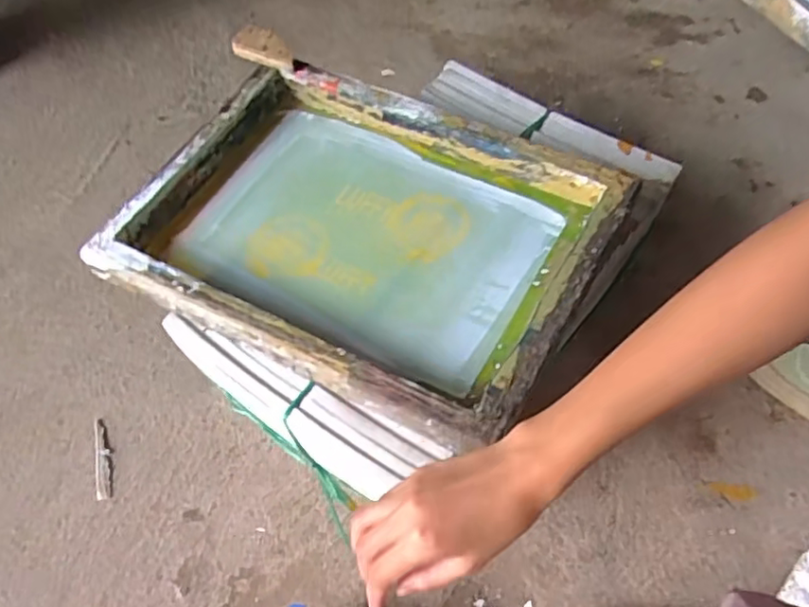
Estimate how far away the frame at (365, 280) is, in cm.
55.0
